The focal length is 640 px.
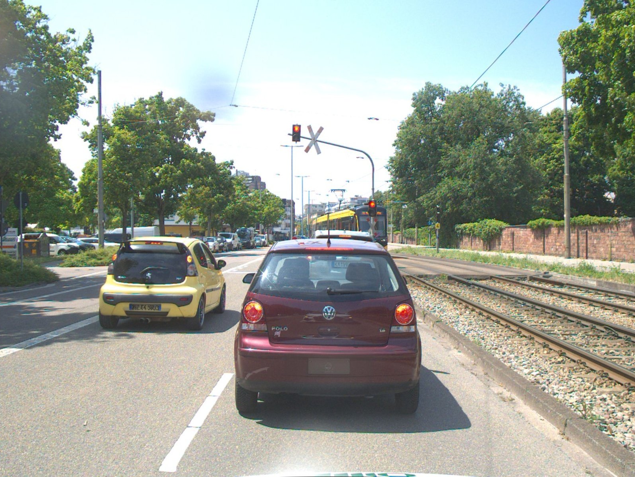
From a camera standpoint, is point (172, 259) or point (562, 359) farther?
point (172, 259)

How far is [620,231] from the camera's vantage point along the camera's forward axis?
3114 centimetres

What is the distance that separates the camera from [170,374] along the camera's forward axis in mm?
7058

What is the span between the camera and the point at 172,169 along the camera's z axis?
1858 inches

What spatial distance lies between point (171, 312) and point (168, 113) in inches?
1673

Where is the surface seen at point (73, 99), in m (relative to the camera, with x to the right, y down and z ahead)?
(-9.10, -4.94, 24.05)

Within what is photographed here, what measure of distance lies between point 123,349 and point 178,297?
138cm

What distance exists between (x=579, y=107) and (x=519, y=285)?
504 inches

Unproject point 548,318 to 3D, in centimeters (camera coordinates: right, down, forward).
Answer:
(449, 148, 1236)

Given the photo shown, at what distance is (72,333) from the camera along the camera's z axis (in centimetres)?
982

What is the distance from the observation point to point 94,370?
23.9ft

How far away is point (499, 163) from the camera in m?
65.4

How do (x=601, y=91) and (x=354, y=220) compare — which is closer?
(x=601, y=91)

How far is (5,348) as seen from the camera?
28.1ft

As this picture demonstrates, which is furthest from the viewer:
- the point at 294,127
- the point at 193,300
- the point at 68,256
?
the point at 68,256

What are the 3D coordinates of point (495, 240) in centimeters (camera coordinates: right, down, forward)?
(1504, 14, 5400)

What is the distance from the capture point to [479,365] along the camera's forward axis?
26.3 ft

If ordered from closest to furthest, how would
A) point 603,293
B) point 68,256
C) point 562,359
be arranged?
point 562,359 → point 603,293 → point 68,256

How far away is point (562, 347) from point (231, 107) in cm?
1832

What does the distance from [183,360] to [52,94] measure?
54.0 ft

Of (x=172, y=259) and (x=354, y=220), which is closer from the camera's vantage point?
(x=172, y=259)

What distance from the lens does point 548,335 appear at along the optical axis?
938 cm

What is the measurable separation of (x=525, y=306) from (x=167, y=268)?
28.4ft
